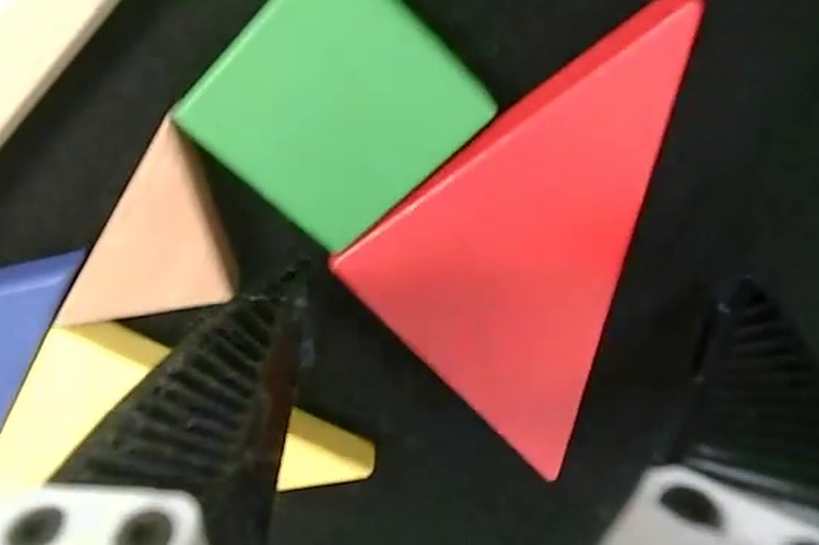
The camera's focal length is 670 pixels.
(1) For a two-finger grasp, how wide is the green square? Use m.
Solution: 0.038 m
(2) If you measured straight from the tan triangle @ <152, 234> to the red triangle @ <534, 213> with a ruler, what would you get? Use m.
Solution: 0.066 m
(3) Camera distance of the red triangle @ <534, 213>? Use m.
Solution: 0.115 m
